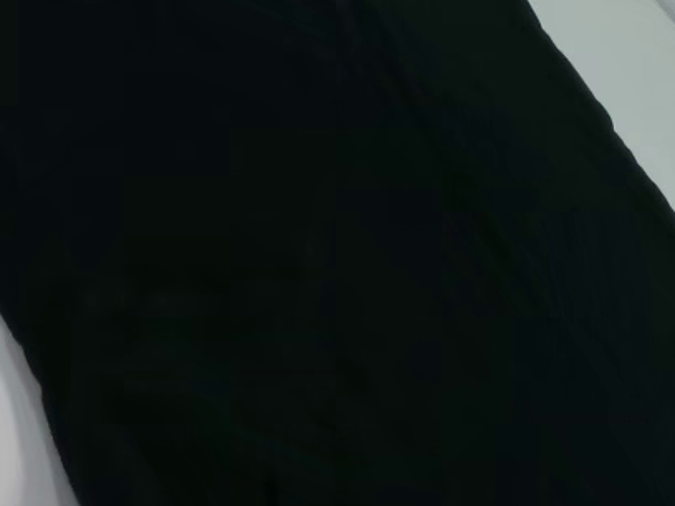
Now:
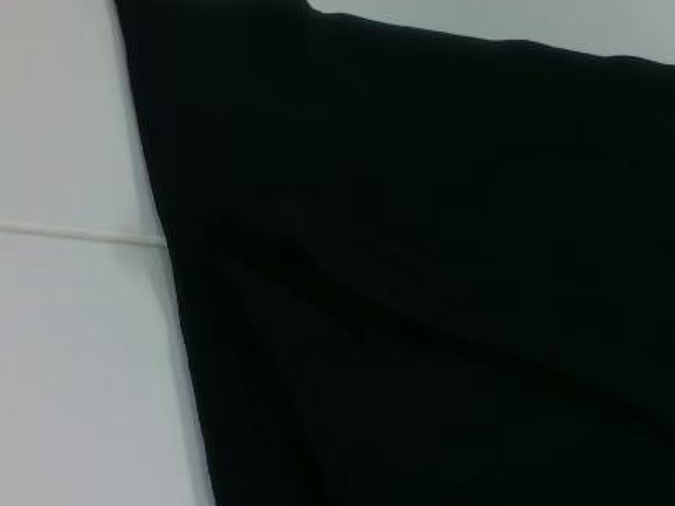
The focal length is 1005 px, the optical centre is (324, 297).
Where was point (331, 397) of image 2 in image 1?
[49, 150]
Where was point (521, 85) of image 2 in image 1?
out of view
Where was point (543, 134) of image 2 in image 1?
out of view
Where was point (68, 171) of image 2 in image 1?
out of view
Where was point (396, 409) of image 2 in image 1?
[102, 168]
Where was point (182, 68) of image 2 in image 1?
out of view
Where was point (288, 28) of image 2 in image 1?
out of view
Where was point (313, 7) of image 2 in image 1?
out of view
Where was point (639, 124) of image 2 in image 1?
out of view
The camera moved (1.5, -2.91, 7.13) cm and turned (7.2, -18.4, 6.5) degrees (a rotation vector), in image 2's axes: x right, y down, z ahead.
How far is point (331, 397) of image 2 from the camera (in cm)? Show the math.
Match in image 1: (49, 150)
Lens distortion: small
With the camera's turn undone = (49, 150) rotated by (-7.2, 18.4, -6.5) degrees = (372, 294)
Disparity in y = 294 - 397 = -103 px
Pixels from centre = 294 - 297 = -3 px
Depth = (focal length * move down - pixels from centre * move ahead) / disparity = (1005 * (-2.91) - (-3) * 7.13) / (-103) = (-2924.55 - (-21.39)) / (-103) = -2903.16 / (-103) = 28.2 cm
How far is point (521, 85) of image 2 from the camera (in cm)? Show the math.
Match in image 1: out of view, so can't triangulate
Depth ≈ 49.3 cm
